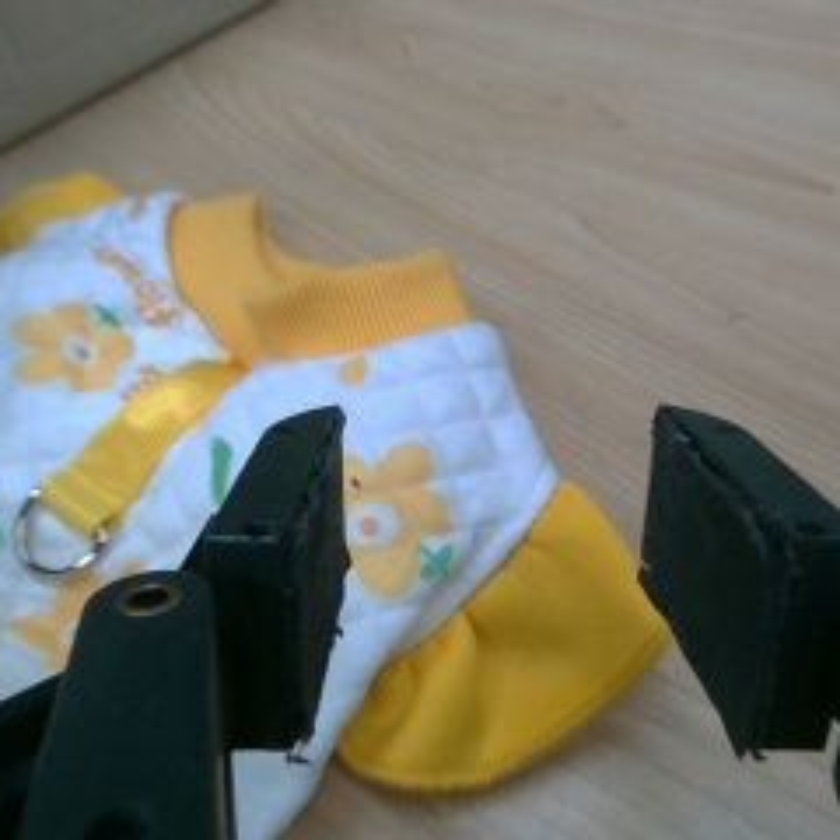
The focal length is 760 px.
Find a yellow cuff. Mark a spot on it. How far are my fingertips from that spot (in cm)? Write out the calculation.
Where the fingertips would meet: pixel (492, 463), depth ≈ 11.2 cm
Yellow cuff: pixel (554, 638), depth ≈ 13.7 cm
Ahead = object depth − fingertip depth = 13.7 − 11.2 = 2.5 cm
Right of the fingertips ≈ 1.3 cm
Down from the fingertips ≈ 3.3 cm
Total distance = √(ahead² + right² + down²) = √(2.5² + 1.3² + 3.3²) = 4.3 cm
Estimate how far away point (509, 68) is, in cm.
29.2
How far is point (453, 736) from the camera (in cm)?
13.2
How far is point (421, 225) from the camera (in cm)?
23.9
